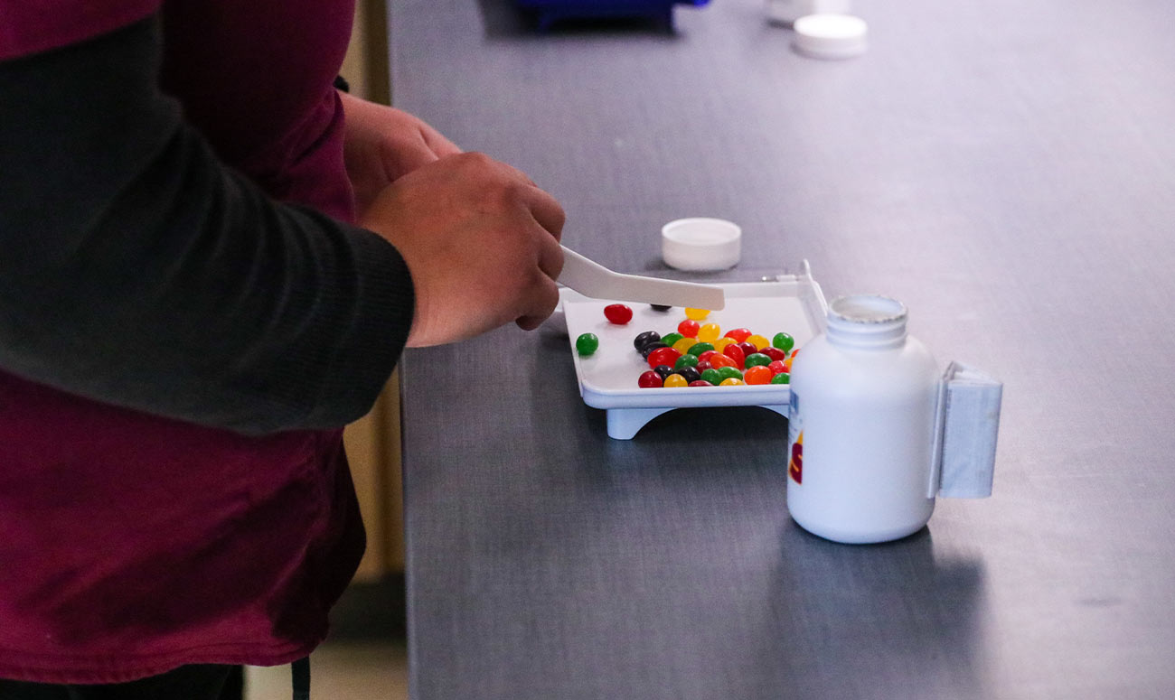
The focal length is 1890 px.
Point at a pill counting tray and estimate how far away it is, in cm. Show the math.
Location: (627, 364)
Edge pixels: (578, 378), (825, 310)
Size in the image = √((825 − 578)² + (378 − 310)²) = 256 px
Physical size ≈ 14.0 cm
Depth = focal length × physical size / size in the image = 1890 × 14.0 / 256 = 103.4 cm
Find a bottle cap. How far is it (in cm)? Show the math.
Location: (701, 243)
Edge pixels: (662, 243), (741, 243)
Size in the image = 741 − 662 = 79 px
Physical size ≈ 4.8 cm
Depth = focal length × physical size / size in the image = 1890 × 4.8 / 79 = 114.8 cm
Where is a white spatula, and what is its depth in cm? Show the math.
Location: (634, 285)
Edge pixels: (559, 273), (725, 303)
Size in the image = √((725 − 559)² + (303 − 273)²) = 169 px
Physical size ≈ 9.0 cm
Depth = focal length × physical size / size in the image = 1890 × 9.0 / 169 = 100.7 cm
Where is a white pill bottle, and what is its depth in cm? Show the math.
Location: (862, 426)
Edge pixels: (858, 542), (869, 295)
Size in the image = √((869 − 858)² + (542 − 295)²) = 247 px
Physical size ≈ 10.9 cm
Depth = focal length × physical size / size in the image = 1890 × 10.9 / 247 = 83.4 cm
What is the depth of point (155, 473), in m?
0.854
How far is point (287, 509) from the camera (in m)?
0.905
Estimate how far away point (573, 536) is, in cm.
87.6
